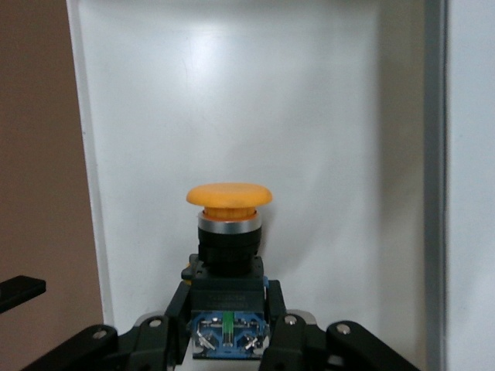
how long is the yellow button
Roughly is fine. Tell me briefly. 4 centimetres or so.
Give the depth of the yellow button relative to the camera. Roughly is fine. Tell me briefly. Somewhere near 15 centimetres.
